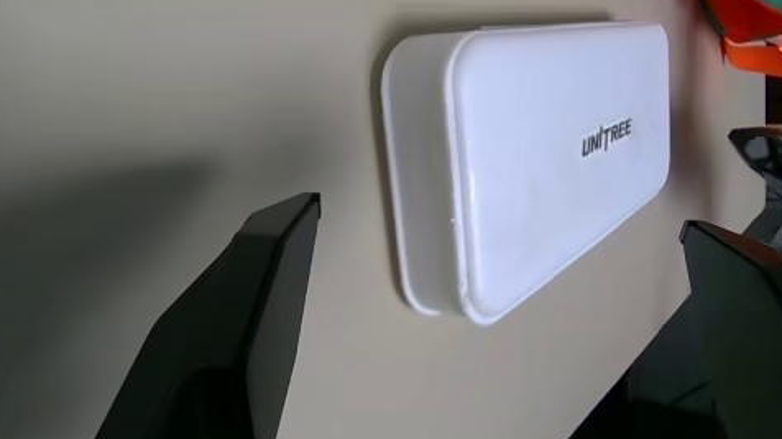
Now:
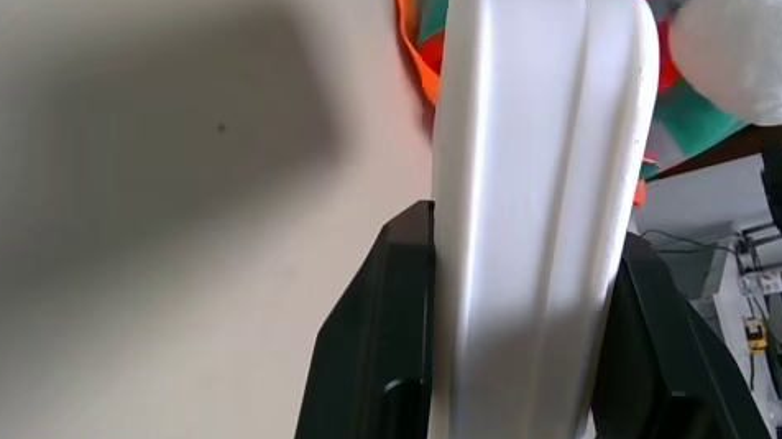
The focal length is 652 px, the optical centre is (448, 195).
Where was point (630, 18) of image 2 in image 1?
moved
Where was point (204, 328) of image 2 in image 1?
out of view
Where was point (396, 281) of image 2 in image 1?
on the gripper
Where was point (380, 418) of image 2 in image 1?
on the gripper
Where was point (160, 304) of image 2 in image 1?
out of view
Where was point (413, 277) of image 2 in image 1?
on the gripper
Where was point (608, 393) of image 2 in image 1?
on the gripper
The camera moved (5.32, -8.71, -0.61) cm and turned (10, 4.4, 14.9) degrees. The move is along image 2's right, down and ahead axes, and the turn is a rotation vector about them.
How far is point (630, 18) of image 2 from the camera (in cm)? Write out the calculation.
Same point in image 1: it moved, so can't triangulate
Depth ≈ 8.8 cm
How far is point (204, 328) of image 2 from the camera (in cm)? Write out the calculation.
Same point in image 1: out of view, so can't triangulate
Depth ≈ 23.4 cm
